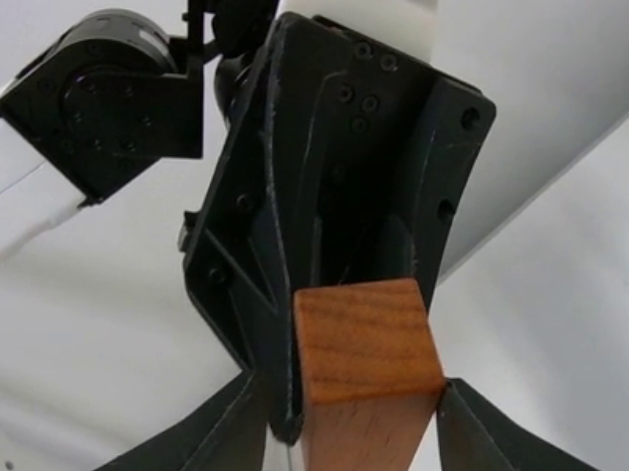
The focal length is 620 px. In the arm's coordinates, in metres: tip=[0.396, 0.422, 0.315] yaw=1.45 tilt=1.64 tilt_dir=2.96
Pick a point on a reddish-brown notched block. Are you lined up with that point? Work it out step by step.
Reddish-brown notched block: at (373, 379)
Where the gripper would land if it went straight down: (347, 391)
Gap right in the picture ≈ 0.014 m
Gap up in the picture ≈ -0.008 m
Picture right, in the arm's axes = (cos(yaw), sin(yaw)) = (cos(1.45), sin(1.45)) = (0.121, 0.993)
Picture up, in the arm's axes = (-sin(yaw), cos(yaw)) = (-0.993, 0.121)
Move = gap right · picture right + gap up · picture up = 0.014 · (0.121, 0.993) + (-0.008) · (-0.993, 0.121) = (0.010, 0.013) m
Goal = tip + move = (0.396, 0.422) + (0.010, 0.013) = (0.406, 0.435) m
Length of the move = √(0.010² + 0.013²) = 0.016 m
Lined up (within 0.02 m)? 0.016 < 0.02, so yes
